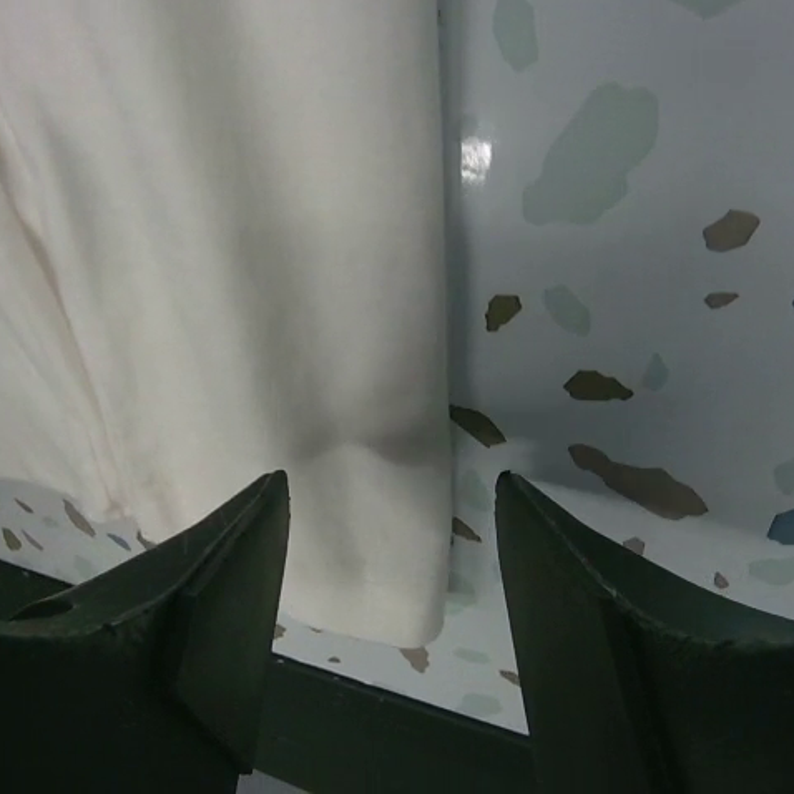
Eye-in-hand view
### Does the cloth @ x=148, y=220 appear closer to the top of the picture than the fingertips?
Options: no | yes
yes

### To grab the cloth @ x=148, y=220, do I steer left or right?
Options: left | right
left

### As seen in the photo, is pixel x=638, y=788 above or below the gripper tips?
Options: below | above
below

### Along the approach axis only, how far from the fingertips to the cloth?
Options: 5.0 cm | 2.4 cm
5.0 cm

